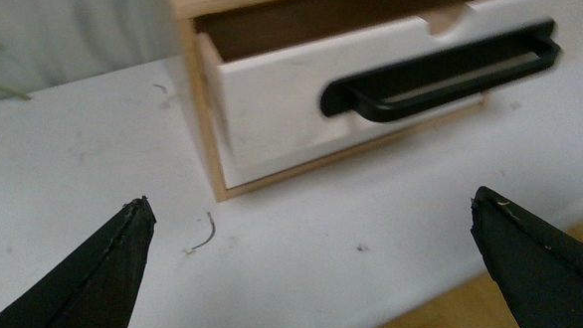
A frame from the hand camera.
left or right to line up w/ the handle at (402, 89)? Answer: right
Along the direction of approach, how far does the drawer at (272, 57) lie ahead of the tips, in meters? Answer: 0.134
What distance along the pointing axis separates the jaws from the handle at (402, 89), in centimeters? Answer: 15.8
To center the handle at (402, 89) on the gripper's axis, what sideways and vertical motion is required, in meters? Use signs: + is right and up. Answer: (0.084, -0.053)
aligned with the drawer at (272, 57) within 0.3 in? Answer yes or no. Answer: no
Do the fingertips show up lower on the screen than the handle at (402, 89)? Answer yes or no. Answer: yes
